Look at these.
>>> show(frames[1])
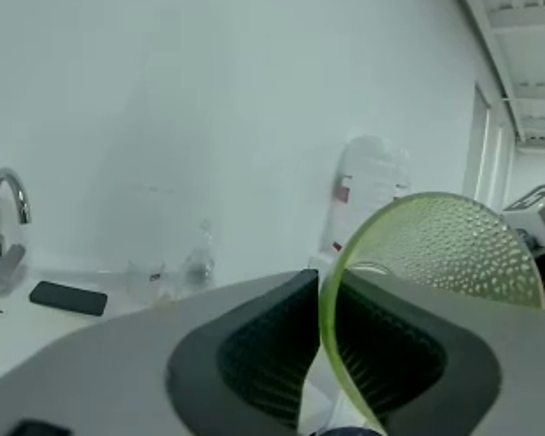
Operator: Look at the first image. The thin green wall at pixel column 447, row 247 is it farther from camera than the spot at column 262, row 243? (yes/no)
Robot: No
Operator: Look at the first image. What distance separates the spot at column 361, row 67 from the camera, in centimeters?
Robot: 92.0
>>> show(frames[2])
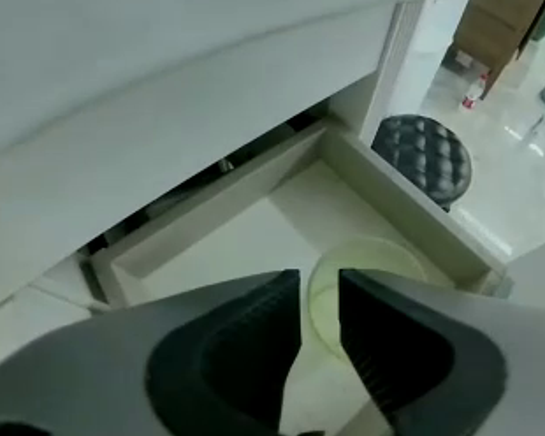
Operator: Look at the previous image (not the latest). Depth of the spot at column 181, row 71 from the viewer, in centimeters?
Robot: 58.7
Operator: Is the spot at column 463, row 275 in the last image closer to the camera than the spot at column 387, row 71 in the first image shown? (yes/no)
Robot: Yes
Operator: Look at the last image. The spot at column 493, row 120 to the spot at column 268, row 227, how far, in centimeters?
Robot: 144.5
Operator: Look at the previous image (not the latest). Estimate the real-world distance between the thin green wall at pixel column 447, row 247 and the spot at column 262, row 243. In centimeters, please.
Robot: 77.5
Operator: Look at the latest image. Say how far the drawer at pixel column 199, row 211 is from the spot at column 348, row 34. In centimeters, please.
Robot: 16.7
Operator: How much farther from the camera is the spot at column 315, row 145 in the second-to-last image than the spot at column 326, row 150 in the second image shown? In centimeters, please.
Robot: 63.8
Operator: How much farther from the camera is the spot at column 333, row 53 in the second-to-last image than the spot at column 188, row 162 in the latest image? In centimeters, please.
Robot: 68.8
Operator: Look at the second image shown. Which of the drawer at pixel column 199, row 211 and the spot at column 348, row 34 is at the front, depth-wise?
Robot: spot at column 348, row 34
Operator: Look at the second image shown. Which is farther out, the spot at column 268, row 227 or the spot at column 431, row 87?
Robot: spot at column 431, row 87
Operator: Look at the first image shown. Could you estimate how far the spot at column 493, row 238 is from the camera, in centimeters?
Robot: 11.5
